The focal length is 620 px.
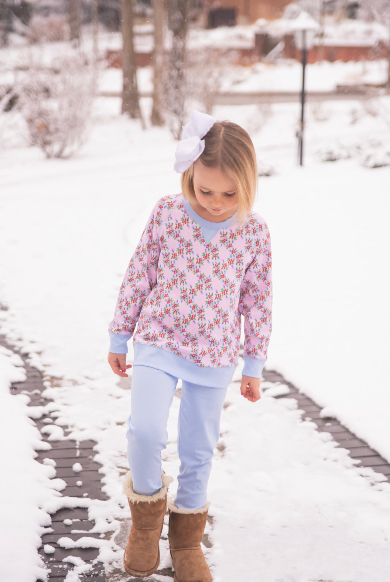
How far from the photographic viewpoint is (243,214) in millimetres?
1795

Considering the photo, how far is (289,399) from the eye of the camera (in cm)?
339

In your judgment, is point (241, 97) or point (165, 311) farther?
point (241, 97)

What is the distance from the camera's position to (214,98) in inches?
533

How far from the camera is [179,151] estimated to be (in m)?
1.76

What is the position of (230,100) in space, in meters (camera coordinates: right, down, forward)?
(0.91, -4.85, 15.68)

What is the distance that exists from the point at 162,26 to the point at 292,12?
305 cm

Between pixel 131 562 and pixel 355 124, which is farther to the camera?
pixel 355 124

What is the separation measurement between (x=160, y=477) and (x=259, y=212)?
560 cm

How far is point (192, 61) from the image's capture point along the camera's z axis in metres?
13.5

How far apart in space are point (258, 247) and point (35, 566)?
1.28 meters

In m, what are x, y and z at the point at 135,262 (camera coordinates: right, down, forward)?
(-0.19, -0.09, 1.92)

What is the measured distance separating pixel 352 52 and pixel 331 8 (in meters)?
1.95

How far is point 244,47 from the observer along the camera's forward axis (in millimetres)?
15703

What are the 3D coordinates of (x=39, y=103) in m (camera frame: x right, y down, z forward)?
(-2.66, -3.19, 10.48)

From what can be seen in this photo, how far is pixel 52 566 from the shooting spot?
2.07 m

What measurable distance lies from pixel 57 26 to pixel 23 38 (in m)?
1.27

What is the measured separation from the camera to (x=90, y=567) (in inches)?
81.1

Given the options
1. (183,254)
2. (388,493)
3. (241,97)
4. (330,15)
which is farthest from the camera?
(241,97)

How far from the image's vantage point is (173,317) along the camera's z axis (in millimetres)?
1862

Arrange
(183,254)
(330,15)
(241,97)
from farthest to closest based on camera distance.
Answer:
1. (241,97)
2. (330,15)
3. (183,254)

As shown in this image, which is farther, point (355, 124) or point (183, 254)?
point (355, 124)

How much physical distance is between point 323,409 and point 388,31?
33.1 ft
